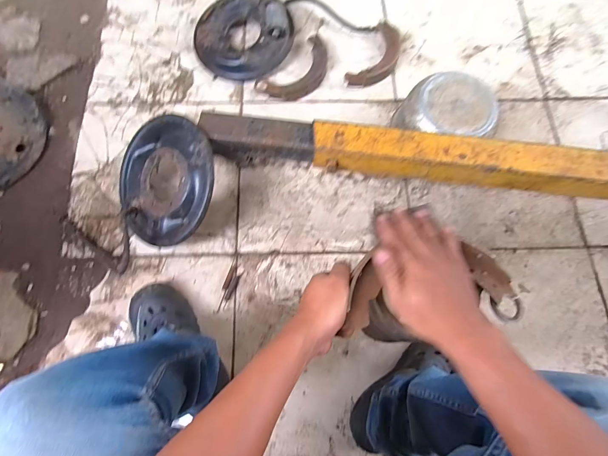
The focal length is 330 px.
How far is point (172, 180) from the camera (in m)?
0.68
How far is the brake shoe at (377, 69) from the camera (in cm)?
89.4
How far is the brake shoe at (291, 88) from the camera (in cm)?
86.6
